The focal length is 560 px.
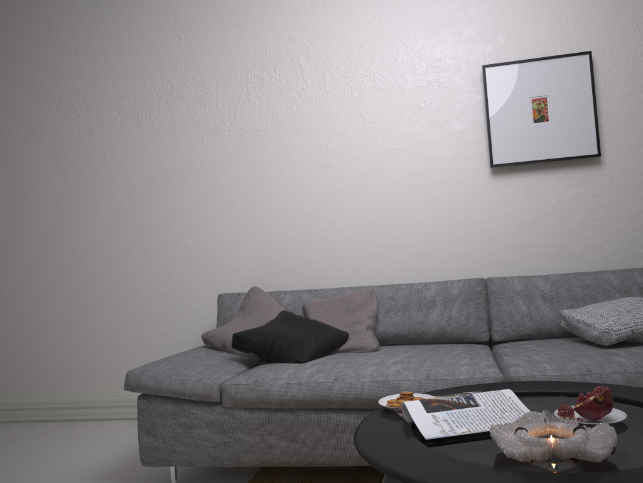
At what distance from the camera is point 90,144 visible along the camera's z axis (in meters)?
3.63

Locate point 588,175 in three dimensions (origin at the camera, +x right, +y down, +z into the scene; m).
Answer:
(1.34, -0.36, 3.05)

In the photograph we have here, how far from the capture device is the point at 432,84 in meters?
3.23

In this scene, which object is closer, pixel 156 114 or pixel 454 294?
pixel 454 294

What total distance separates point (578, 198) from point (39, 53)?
3545mm

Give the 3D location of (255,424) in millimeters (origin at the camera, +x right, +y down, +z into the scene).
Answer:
(-345, 709, 2170)

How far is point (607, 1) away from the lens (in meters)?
3.06

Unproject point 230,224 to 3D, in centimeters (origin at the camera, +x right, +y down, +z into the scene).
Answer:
(-70, -11, 344)

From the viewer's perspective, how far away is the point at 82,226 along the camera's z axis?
3627mm

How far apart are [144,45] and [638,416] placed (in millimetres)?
3426

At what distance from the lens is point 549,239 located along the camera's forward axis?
308 centimetres

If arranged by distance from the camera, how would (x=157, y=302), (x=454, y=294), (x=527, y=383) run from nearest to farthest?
(x=527, y=383) → (x=454, y=294) → (x=157, y=302)

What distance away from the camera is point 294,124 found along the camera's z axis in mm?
3378

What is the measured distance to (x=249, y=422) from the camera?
217 centimetres

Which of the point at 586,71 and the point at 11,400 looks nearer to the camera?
the point at 586,71

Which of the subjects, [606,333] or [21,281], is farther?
[21,281]

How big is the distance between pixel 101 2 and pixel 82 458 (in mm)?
2802

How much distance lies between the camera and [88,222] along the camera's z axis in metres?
3.62

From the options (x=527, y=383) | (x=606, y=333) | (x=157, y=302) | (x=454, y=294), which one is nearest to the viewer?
(x=527, y=383)

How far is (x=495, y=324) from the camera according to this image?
2.79 m

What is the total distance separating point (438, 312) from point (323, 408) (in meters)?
0.92

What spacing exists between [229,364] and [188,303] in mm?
1096

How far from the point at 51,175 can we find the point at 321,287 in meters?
1.96
